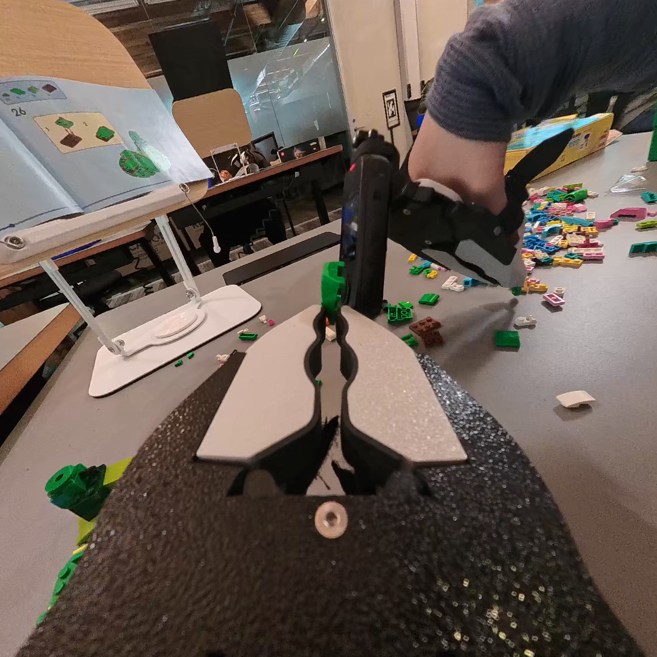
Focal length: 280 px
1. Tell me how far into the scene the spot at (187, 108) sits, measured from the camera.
Around 129.7 centimeters.
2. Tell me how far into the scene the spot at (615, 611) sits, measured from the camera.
Around 10.1 centimeters.
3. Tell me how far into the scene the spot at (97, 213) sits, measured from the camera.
Around 28.4 centimeters.
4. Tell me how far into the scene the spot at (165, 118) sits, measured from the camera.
Around 38.4 centimeters.
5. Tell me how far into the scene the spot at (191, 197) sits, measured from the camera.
Around 39.2 centimeters.
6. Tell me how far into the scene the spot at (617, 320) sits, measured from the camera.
Around 21.1 centimeters.
